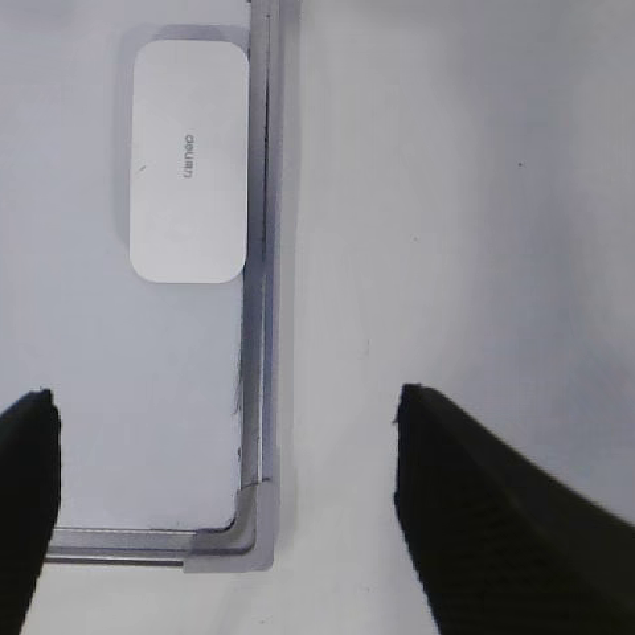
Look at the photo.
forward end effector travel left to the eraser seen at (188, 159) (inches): 9.8
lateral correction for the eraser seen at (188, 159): left
